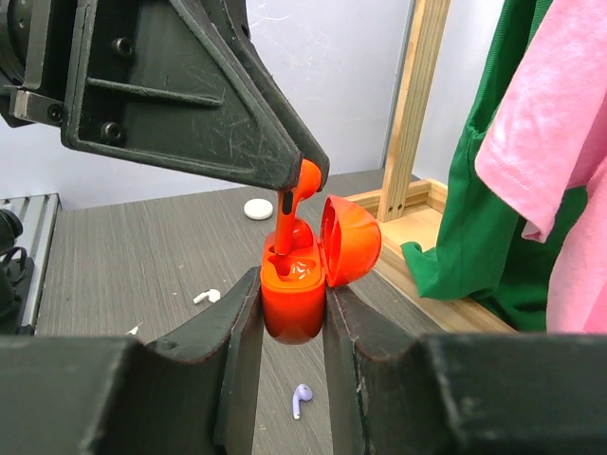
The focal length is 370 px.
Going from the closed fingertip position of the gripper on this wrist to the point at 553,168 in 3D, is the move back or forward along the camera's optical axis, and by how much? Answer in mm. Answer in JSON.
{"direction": "forward", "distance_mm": 77}

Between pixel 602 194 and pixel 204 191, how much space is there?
0.666 m

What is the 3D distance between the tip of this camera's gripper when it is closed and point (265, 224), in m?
0.477

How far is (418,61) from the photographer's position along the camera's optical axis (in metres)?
0.507

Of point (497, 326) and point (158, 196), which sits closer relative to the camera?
point (497, 326)

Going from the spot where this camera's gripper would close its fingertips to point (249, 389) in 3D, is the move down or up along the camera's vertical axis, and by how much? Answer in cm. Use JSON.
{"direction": "down", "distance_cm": 2.6}

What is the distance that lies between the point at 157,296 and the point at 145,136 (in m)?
0.370

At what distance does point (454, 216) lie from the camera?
1.177 feet

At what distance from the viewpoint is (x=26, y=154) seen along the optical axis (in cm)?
62.2

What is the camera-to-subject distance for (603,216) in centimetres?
23.7

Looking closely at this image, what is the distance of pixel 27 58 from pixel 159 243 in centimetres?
45.2

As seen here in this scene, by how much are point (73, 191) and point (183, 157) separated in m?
0.674

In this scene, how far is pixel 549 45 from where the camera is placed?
214mm

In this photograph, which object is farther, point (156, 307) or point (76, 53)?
point (156, 307)

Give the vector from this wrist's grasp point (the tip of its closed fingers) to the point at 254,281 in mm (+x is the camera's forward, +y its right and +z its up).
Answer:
(-22, -13, 1)

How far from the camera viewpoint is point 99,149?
0.129 m

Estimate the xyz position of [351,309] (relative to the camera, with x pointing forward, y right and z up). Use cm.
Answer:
(9.9, 1.4, -2.1)

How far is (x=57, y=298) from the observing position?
0.450m

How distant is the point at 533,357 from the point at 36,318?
0.515 meters

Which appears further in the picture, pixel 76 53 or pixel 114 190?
pixel 114 190

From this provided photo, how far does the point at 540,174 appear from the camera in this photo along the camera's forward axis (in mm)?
229

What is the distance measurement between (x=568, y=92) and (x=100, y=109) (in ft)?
0.789

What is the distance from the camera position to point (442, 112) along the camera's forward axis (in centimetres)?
77.5

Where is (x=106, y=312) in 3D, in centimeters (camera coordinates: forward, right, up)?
(43.6, -22.6, -9.5)

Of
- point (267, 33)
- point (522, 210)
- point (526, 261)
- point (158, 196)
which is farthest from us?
point (158, 196)

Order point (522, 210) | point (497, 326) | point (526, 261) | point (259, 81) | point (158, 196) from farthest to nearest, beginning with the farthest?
1. point (158, 196)
2. point (526, 261)
3. point (497, 326)
4. point (522, 210)
5. point (259, 81)

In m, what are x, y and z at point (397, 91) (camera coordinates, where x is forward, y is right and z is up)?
(0.840, 0.225, 0.318)
